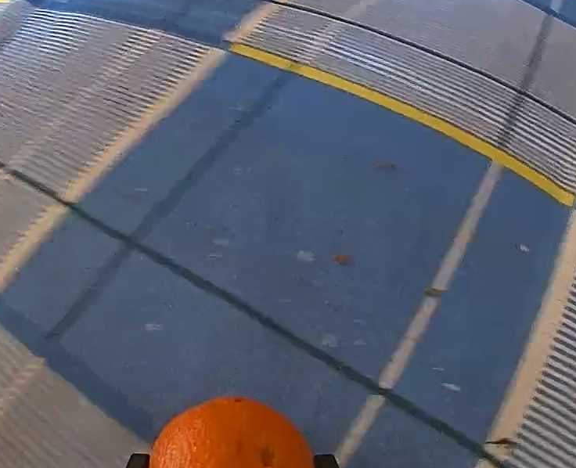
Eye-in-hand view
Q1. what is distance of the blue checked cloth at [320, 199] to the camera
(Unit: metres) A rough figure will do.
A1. 0.17 m

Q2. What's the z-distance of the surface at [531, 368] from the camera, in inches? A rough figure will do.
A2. 5 in

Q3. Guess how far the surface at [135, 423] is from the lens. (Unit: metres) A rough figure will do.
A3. 0.13 m

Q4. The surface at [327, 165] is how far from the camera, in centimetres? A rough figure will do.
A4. 18 cm

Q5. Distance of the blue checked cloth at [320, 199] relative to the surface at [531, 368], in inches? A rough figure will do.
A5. 4 in

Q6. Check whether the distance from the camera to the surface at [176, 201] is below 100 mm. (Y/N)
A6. N

